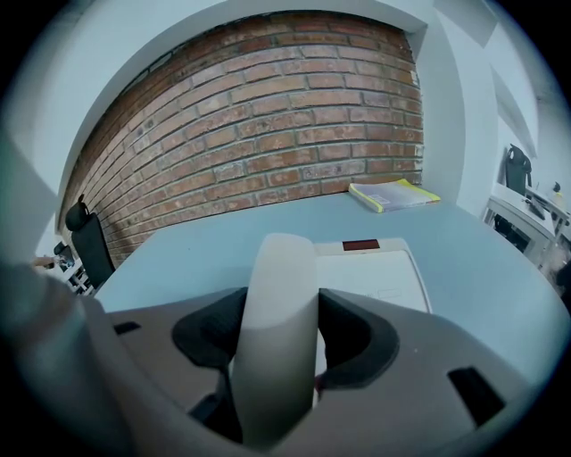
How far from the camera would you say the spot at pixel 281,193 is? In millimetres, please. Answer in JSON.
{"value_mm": 477}

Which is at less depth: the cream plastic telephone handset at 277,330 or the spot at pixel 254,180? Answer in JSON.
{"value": "cream plastic telephone handset at 277,330"}

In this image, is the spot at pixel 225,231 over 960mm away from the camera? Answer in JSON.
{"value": false}

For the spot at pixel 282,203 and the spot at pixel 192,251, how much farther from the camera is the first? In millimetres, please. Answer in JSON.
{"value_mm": 157}

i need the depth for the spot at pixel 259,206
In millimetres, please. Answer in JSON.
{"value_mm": 498}

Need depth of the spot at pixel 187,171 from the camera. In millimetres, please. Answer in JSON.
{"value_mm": 429}

